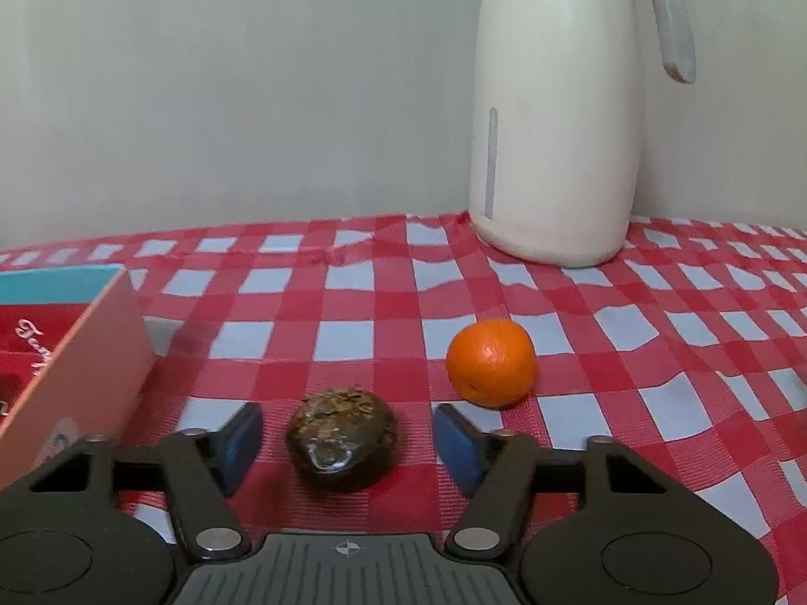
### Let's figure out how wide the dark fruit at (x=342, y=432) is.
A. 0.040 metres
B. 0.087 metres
A

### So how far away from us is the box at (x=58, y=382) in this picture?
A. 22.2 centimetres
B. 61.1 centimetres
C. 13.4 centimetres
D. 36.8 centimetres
C

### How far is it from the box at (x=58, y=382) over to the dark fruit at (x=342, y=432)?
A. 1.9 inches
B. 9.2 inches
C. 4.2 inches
C

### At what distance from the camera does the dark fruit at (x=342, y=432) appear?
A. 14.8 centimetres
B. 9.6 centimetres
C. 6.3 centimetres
A

